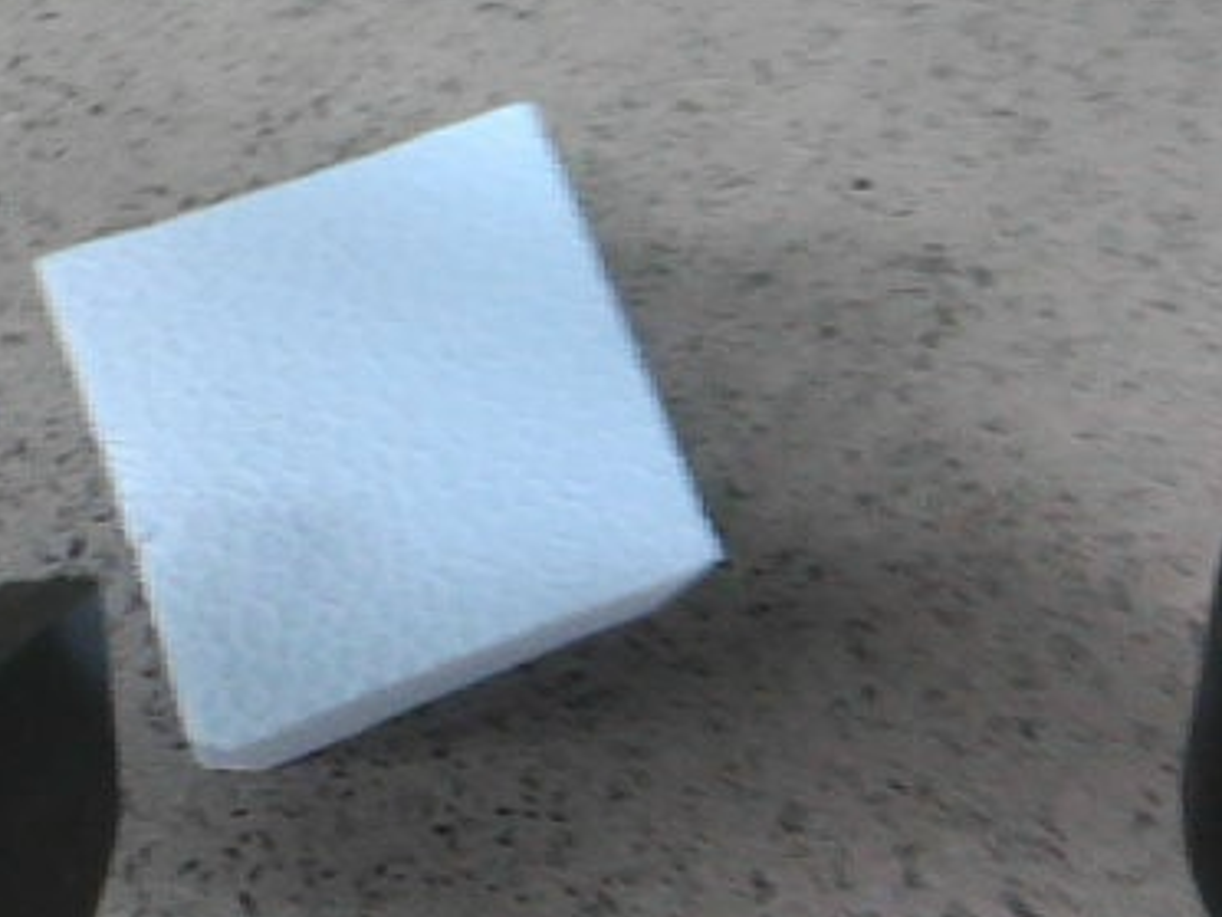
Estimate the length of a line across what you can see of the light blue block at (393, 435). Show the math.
Actual span ≈ 6.0 cm
Endpoints: (123, 523), (642, 356)
Span in pixels = √((642 - 123)² + (523 - 356)²) = 545 px
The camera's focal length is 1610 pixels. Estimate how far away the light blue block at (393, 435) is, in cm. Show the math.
Distance = focal length × actual span / span in pixels = 1610 × 6.0 / 545 = 17.7 cm
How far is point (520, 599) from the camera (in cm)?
17.6
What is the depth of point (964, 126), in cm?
26.9
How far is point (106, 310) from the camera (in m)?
0.180
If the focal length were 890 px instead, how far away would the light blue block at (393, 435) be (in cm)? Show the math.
Distance = focal length × actual span / span in pixels = 890 × 6.0 / 545 = 9.8 cm
